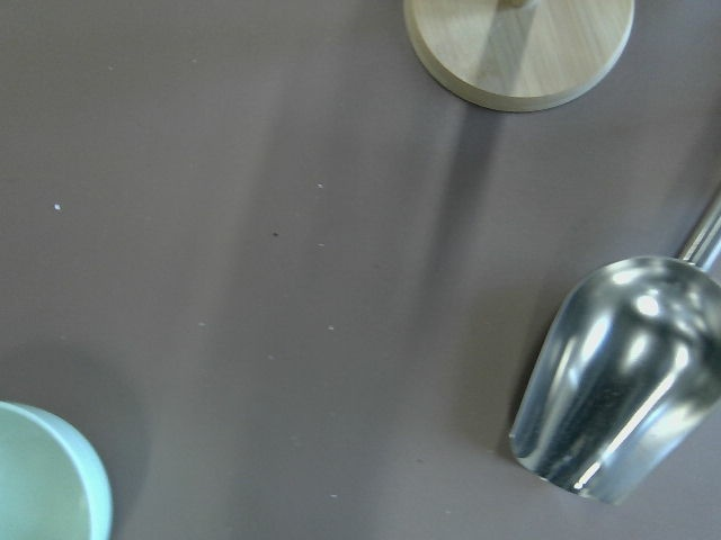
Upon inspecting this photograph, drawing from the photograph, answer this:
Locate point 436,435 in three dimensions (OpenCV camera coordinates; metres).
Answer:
(0.046, 0.105, 0.325)

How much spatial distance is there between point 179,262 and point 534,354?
0.777ft

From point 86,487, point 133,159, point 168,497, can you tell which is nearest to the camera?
point 86,487

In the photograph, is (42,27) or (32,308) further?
(42,27)

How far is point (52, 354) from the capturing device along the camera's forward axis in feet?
1.12

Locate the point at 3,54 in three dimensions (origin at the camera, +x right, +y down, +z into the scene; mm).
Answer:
(-253, -152, 366)

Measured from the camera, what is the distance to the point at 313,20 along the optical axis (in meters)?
0.36

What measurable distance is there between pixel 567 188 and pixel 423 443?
18.8 centimetres

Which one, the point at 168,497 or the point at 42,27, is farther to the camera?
the point at 42,27

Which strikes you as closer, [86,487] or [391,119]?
[86,487]

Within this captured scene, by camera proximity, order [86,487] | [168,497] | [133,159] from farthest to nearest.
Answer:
[133,159] > [168,497] > [86,487]

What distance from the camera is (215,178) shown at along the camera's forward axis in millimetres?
349

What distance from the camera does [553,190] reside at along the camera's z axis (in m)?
0.34

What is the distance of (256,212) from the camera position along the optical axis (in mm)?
346

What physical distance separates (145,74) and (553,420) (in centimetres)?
34.9

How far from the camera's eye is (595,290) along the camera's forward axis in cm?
29.3

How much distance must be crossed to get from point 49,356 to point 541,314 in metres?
0.32

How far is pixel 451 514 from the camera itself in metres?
0.32

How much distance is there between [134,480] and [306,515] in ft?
0.37

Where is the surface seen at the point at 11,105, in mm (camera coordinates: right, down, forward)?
(-244, -114, 361)

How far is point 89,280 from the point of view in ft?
1.13

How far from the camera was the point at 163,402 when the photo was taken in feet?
1.10

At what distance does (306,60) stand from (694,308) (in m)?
0.28
